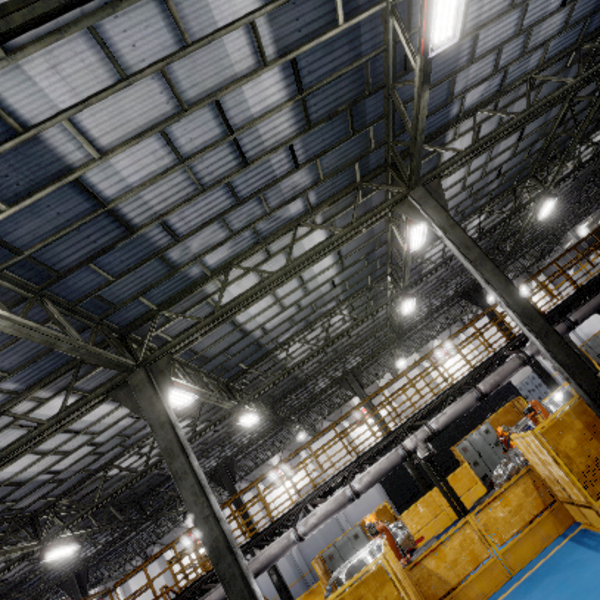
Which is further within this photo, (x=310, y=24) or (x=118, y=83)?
(x=310, y=24)

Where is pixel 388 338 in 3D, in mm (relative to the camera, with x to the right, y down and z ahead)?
(5569, 2224, 29220)

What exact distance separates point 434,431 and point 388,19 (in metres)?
12.1

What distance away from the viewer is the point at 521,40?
10.3 m

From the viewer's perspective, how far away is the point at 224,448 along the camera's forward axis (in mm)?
28013

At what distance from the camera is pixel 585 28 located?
37.6ft

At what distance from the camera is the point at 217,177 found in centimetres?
880

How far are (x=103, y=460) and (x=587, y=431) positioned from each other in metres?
15.5

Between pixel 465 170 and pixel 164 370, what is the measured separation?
432 inches

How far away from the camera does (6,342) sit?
9.63 m

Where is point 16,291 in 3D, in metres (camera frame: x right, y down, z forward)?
(-4.60, -0.22, 8.34)

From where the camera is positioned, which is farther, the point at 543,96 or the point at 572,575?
the point at 543,96

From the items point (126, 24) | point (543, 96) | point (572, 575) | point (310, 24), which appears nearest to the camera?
point (126, 24)

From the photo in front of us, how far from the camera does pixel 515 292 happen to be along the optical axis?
9848 millimetres

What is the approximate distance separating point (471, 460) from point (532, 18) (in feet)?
65.0

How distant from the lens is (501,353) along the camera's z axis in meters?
16.0

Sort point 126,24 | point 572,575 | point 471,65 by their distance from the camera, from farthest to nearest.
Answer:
point 471,65, point 572,575, point 126,24

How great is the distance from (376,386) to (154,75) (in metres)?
36.0

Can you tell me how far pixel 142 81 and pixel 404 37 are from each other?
4.30 metres

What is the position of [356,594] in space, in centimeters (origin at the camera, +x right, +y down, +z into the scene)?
(117, 568, 1000)

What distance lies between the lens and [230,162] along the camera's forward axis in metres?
8.64

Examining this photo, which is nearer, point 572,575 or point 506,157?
point 572,575

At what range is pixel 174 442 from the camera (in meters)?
10.2
